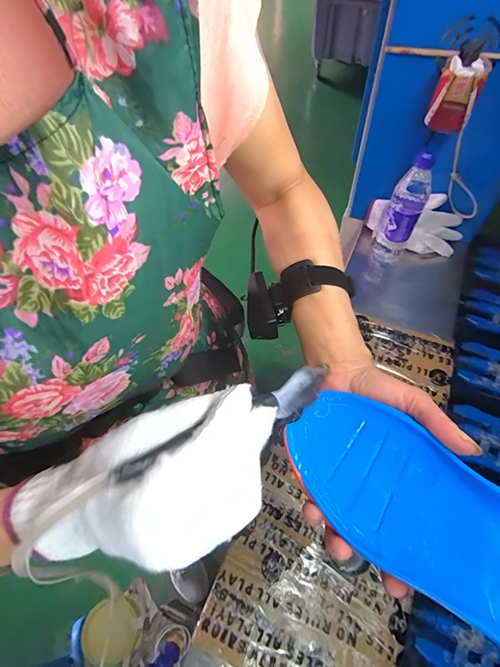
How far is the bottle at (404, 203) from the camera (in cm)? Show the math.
Opposite edges: (431, 153), (384, 251)
True size ~ 21.1 cm
Size in the image = sqrt((431 - 384)**2 + (251 - 153)**2) = 109 px
Focal length ~ 350 px
Distance from the camera = focal length * true size / size in the image = 350 * 21.1 / 109 = 67.8 cm
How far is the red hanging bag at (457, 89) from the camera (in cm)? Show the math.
Opposite edges: (481, 56), (445, 133)
True size ~ 13.3 cm
Size in the image = sqrt((481 - 445)**2 + (133 - 56)**2) = 85 px
Distance from the camera = focal length * true size / size in the image = 350 * 13.3 / 85 = 54.8 cm
